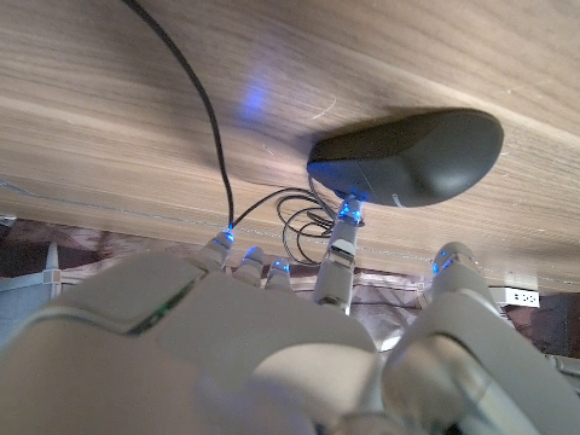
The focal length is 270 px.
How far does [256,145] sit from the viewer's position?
0.181m

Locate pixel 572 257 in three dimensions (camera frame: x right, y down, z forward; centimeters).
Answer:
(40.9, 5.4, 35.3)

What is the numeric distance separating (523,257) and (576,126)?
372mm

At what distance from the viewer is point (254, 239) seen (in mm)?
521

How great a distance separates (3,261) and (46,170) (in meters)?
0.448

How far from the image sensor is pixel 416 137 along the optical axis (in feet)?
0.395

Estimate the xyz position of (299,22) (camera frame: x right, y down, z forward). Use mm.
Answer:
(4, -63, 96)

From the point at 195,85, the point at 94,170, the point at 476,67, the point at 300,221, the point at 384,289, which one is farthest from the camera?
the point at 384,289

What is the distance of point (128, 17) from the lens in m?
0.107

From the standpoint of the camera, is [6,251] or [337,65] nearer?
[337,65]

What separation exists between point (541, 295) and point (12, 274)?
4.749 ft

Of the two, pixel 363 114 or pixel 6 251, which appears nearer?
pixel 363 114

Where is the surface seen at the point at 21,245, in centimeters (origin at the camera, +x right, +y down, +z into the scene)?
(-54.5, 5.5, 59.6)

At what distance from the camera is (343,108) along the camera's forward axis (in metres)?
0.133

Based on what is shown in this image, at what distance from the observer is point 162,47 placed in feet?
0.385

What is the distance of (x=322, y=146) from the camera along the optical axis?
0.494 ft

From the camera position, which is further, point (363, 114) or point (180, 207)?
point (180, 207)

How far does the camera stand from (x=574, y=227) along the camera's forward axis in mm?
240

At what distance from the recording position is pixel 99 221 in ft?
1.741

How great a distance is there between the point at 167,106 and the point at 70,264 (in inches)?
24.50

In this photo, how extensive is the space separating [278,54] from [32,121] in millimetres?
187

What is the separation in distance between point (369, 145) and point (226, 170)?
13.0 centimetres

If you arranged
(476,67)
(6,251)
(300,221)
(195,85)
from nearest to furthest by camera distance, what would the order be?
(476,67) → (195,85) → (300,221) → (6,251)
